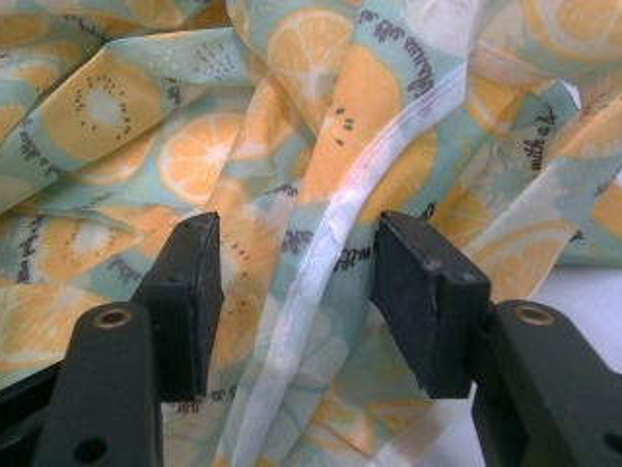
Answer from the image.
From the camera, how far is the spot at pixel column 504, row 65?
Roughly 11.5 centimeters from the viewpoint.

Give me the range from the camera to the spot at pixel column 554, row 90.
I'd say 12.4 centimeters.

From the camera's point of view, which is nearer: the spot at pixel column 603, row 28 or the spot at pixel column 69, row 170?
The closer one is the spot at pixel column 603, row 28.

